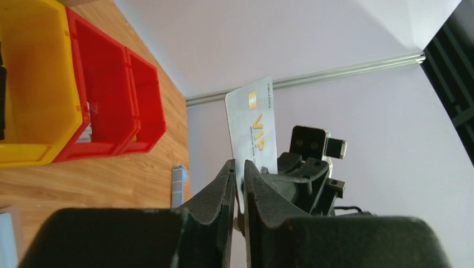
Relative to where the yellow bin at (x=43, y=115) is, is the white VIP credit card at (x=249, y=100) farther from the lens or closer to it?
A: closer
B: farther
A
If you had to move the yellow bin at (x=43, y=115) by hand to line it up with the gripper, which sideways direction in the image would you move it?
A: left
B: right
B
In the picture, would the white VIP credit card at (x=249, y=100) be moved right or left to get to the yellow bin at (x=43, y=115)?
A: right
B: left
B
